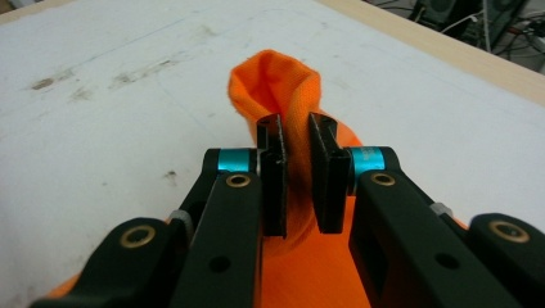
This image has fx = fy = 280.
more distant: the surface at (80,194) or the surface at (143,91): The surface at (143,91).
lens-to-surface at (103,59) distance: 26.6 centimetres.
the surface at (112,118) distance to camera: 21.9 centimetres.
the surface at (89,37) depth: 29.0 centimetres.
the surface at (32,186) camera range: 18.4 centimetres.
distance between the surface at (363,238) and the surface at (143,91): 22.2 centimetres.
the surface at (363,238) depth estimate: 7.9 centimetres.
